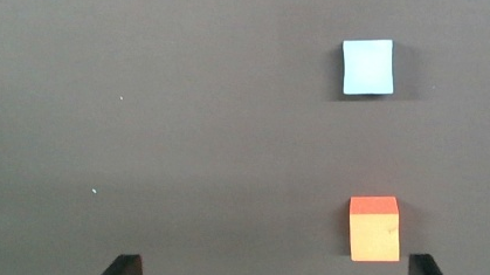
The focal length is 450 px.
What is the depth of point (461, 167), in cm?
59.4
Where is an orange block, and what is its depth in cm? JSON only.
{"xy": [375, 217], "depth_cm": 55.8}
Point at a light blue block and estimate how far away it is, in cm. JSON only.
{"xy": [367, 76], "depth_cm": 53.9}
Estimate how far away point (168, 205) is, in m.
0.660
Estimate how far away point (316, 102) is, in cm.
60.6
